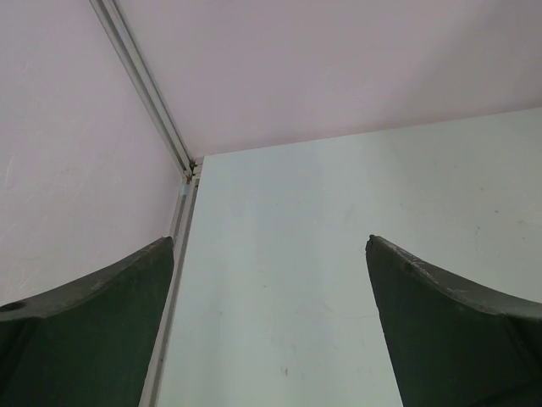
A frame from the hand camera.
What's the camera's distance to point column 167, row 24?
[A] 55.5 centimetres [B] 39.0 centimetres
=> A
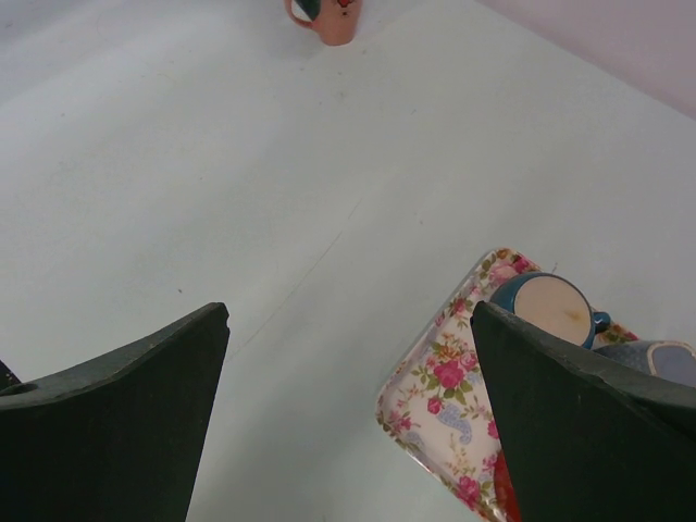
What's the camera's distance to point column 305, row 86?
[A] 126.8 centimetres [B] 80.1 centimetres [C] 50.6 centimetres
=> C
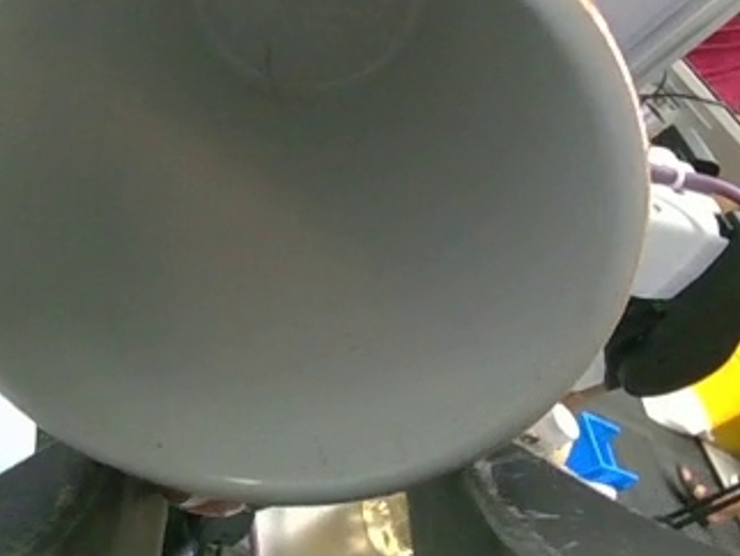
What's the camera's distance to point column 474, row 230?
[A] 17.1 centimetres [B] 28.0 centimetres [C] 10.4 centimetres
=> C
